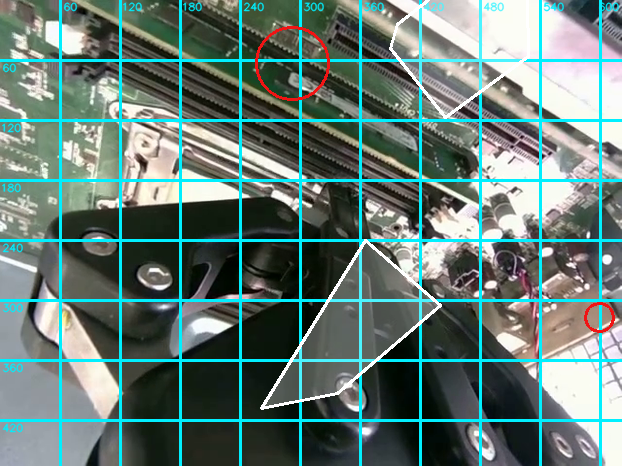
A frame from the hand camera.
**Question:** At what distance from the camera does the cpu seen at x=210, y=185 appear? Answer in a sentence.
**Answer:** That's 0.162m.

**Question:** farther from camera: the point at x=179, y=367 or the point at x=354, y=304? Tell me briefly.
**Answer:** The point at x=354, y=304.

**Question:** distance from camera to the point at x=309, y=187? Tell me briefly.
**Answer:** Approximately 0.164m.

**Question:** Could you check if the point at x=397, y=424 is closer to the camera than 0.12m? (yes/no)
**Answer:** yes

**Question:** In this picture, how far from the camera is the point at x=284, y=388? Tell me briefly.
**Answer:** About 0.066m from the camera.

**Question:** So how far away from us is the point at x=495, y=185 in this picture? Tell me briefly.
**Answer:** Roughly 0.157m.

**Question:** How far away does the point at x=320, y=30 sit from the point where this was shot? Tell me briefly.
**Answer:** Close to 0.124m.

